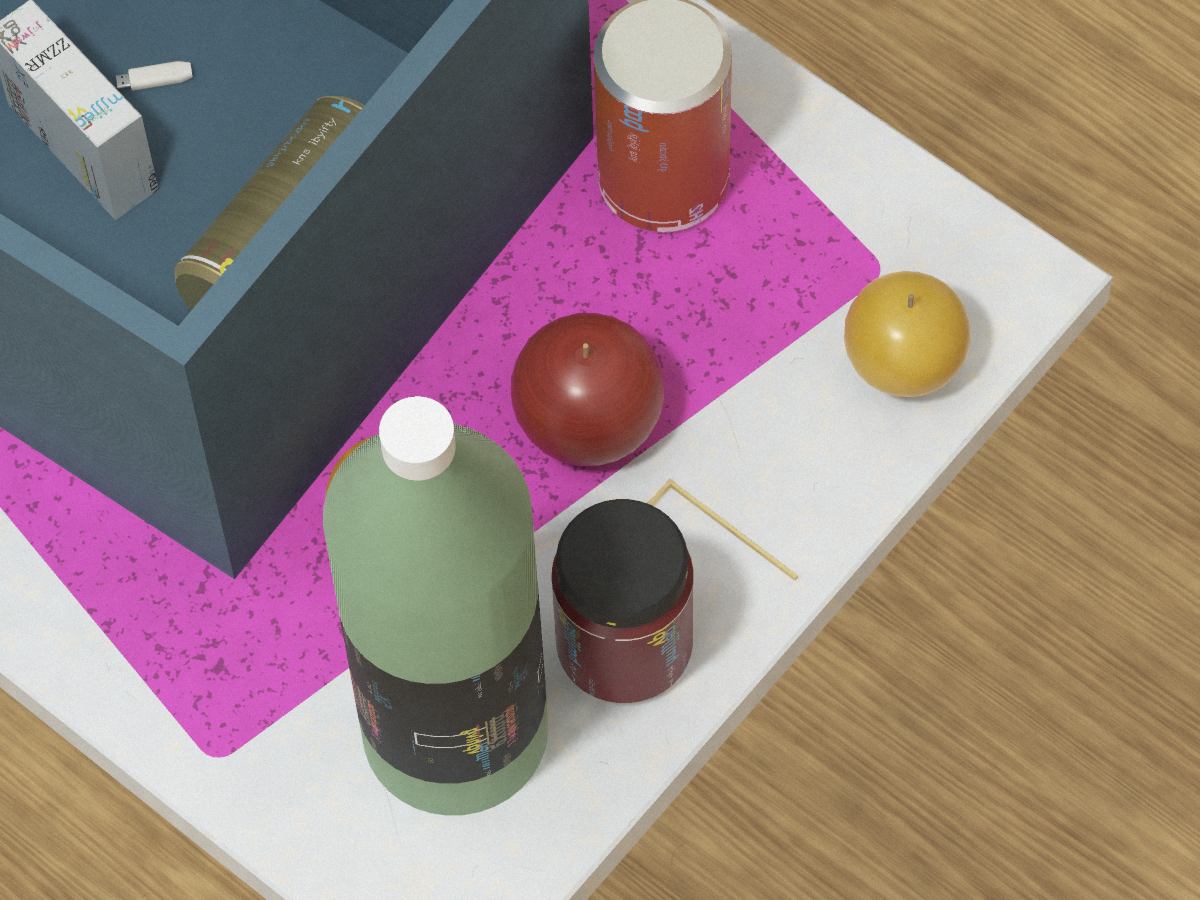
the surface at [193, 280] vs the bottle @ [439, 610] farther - the surface at [193, 280]
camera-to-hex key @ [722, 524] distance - 1.94 metres
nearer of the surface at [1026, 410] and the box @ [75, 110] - the box @ [75, 110]
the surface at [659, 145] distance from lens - 1.93 metres
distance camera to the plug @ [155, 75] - 2.05 metres
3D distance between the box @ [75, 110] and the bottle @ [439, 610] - 0.42 metres
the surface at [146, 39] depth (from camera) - 2.07 metres
